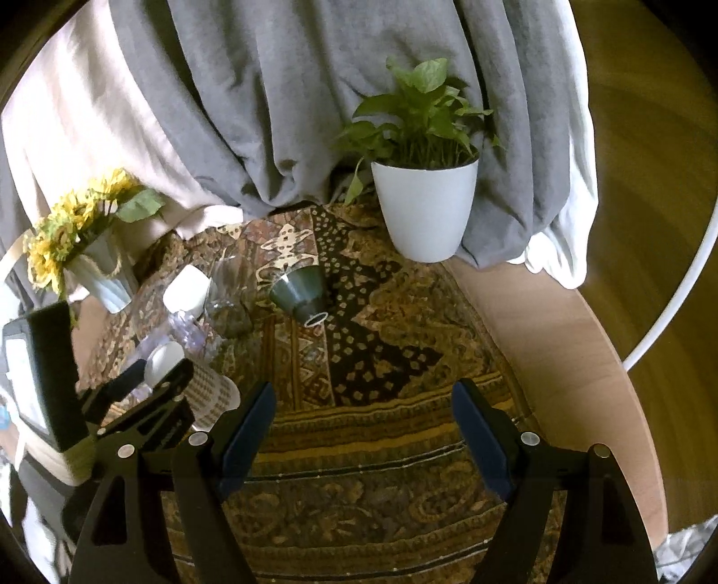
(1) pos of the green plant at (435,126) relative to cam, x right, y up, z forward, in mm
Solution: (74, 184, 230)
